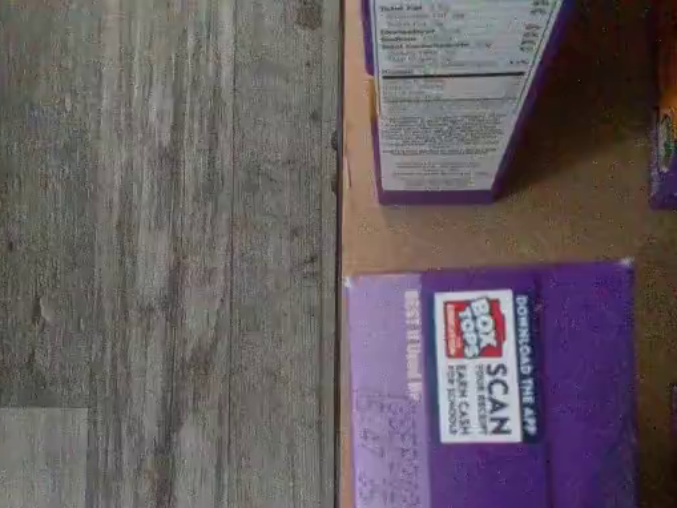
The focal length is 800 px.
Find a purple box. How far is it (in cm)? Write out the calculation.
Position in the image: (495, 378)
Opposite edges: (353, 459), (636, 449)
Size in the image = √((636 − 353)² + (459 − 449)²) = 283 px
True size ≈ 4.4 cm
Depth = focal length × true size ÷ size in the image = 800 × 4.4 ÷ 283 = 12.4 cm
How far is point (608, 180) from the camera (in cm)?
32.7
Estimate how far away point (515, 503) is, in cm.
12.6
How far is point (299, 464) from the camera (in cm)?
40.4
